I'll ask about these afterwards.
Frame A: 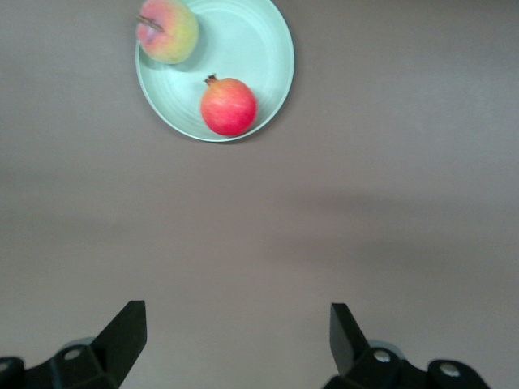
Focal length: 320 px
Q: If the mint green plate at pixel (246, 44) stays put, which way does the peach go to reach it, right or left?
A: right
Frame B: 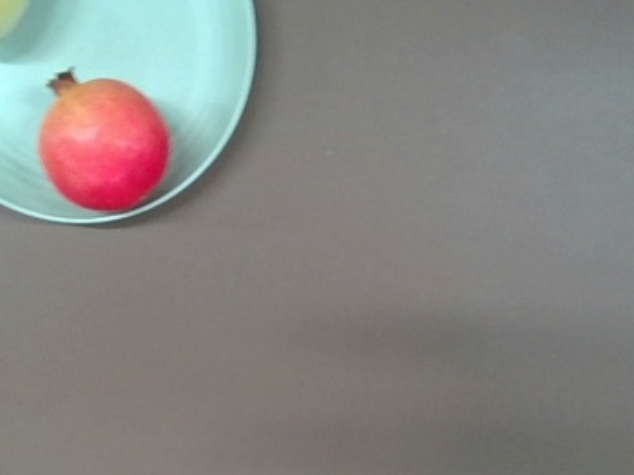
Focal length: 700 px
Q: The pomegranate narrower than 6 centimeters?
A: no
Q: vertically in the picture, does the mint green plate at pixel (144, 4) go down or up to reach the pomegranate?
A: down
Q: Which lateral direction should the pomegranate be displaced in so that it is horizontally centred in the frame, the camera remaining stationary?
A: right
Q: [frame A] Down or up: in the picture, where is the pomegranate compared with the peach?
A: down
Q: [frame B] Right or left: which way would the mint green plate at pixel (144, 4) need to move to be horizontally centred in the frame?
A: right
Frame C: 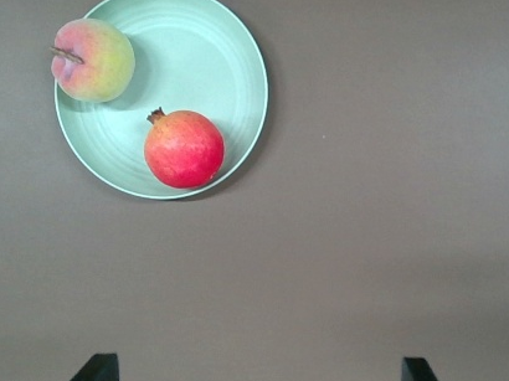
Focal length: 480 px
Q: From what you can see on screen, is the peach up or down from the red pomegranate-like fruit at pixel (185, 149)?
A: up
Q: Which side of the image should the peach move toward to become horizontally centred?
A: right
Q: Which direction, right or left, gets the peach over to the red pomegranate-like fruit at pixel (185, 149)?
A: right
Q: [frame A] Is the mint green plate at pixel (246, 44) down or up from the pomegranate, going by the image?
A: up
